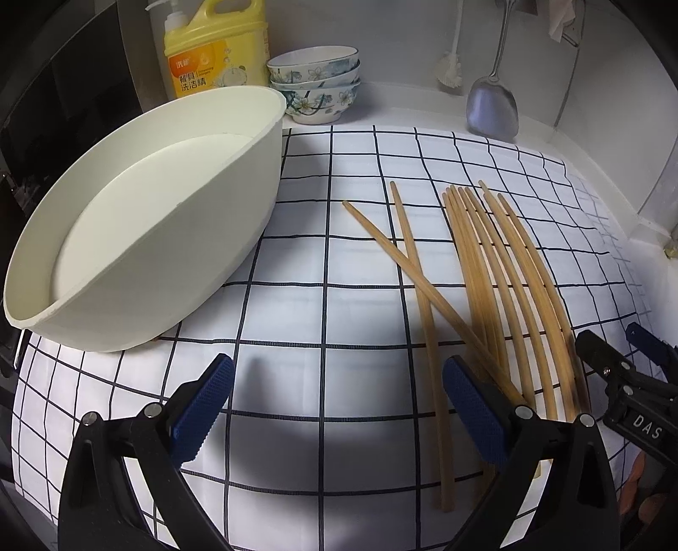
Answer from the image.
**Question:** What is the distance between the camera and point <377, 484>? I need it in centimeters. A rough figure will do.
**Answer:** 10 cm

**Question:** Give the depth of point <245, 423> relative to the camera. I need it in centimeters. A rough figure will do.
**Answer:** 11 cm

**Question:** farther from camera: point <505, 169> than point <249, 392>?
**Answer:** yes

**Question:** distance camera point <157, 375>
I need it in centimeters. A rough figure will do.
**Answer:** 12 cm

**Question:** So how far away from us is point <123, 316> in this picture? I need it in centimeters. A rough figure will do.
**Answer:** 9 cm

**Question:** What's the spatial distance between point <505, 169> and point <377, 484>? I need it in centimeters. A rough figure will do.
**Answer:** 32 cm

